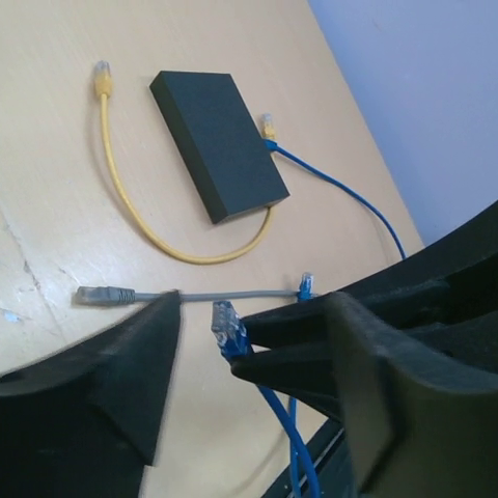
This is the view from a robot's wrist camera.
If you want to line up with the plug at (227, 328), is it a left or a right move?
Left
